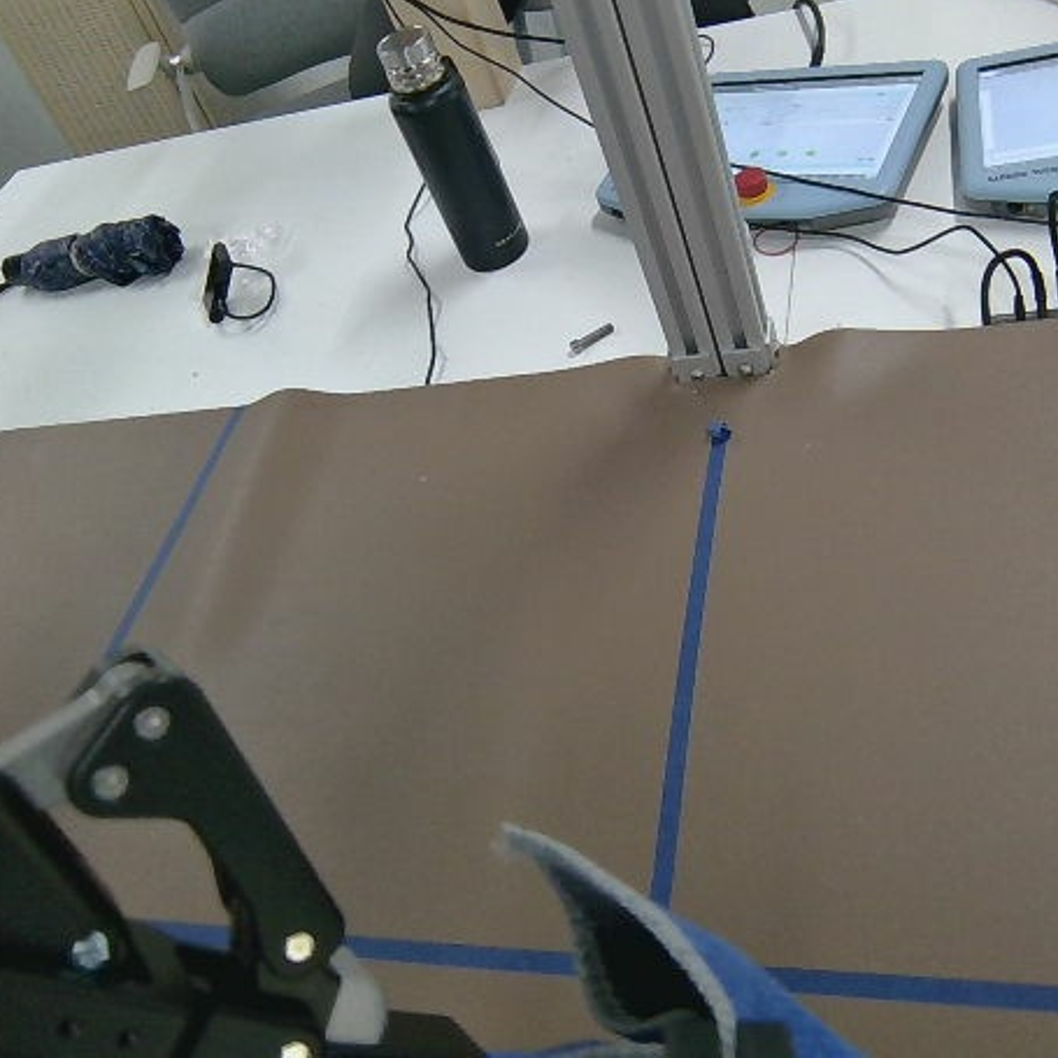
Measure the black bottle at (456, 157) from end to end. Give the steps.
Physical size ≈ 23.1 cm
Opposite edges: (397, 30), (506, 264)
Size in pixels = √((506 − 397)² + (264 − 30)²) = 258 px
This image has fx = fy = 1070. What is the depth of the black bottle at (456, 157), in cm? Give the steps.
Distance = focal length × physical size ÷ size in pixels = 1070 × 23.1 ÷ 258 = 95.8 cm
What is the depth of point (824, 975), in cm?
45.7
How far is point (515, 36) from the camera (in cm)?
120.8
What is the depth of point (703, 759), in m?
0.54
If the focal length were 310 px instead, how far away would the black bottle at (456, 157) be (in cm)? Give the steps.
Distance = focal length × physical size ÷ size in pixels = 310 × 23.1 ÷ 258 = 27.8 cm
